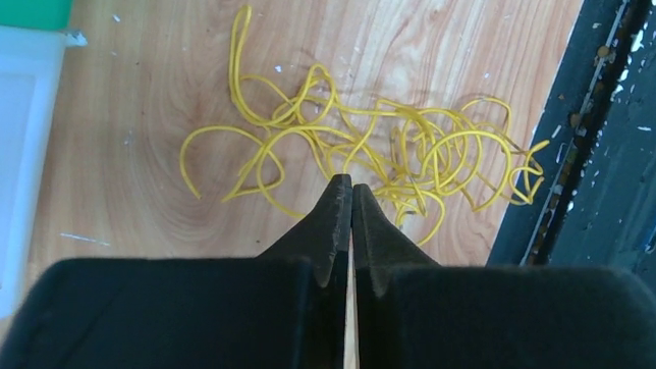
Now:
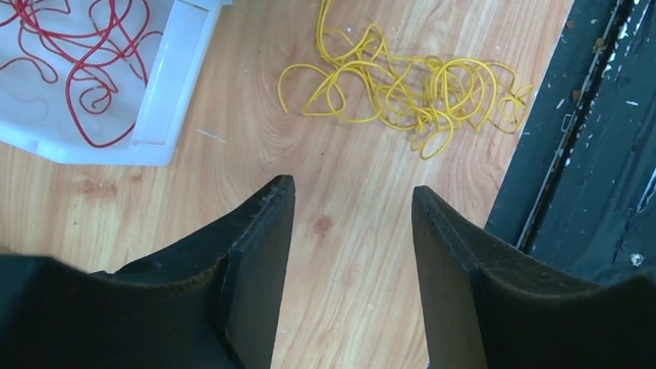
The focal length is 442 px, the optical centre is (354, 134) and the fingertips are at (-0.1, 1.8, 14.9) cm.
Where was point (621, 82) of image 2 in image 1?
[633, 104]
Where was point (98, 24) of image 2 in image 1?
out of view
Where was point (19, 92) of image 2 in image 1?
out of view
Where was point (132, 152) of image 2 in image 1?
out of view
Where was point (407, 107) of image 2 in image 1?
[372, 171]
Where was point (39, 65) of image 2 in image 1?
out of view
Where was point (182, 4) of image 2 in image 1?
out of view
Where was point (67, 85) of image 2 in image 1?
out of view
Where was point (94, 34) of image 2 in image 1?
out of view
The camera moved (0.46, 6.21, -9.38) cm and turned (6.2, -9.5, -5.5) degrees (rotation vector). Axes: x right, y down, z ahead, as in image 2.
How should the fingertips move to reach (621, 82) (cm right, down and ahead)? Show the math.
Same point in image 1: (633, 104)
Lens distortion: small
Without the rotation = (633, 104) rotated by (-6.2, 9.5, 5.5) degrees = (749, 186)
Disparity in x = 749 - 621 = 128 px
Pixels from centre = 749 - 354 = 395 px
Depth = (focal length * move right - pixels from centre * move ahead) / disparity = (442 * 0.46 - 395 * (-9.38)) / 128 = (203.32 - (-3705.1)) / 128 = 3908.42 / 128 = 30.5 cm
Right of the camera: about 18.7 cm
Down from the camera: about -3.7 cm
Offset = (right, down, depth) - fingertips = (18.7, -3.7, 30.5) - (-0.1, 1.8, 14.9) = (18.8, -5.5, 15.6) cm
Would the fingertips close on that exact spot? no
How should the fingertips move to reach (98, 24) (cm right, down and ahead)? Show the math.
Same point in image 1: out of view, so can't triangulate
Estimated depth: about 29.3 cm
Right of the camera: about -17.2 cm
Down from the camera: about -7.4 cm
Offset = (right, down, depth) - fingertips = (-17.2, -7.4, 29.3) - (-0.1, 1.8, 14.9) = (-17.1, -9.2, 14.4) cm
Would the fingertips close on that exact spot? no
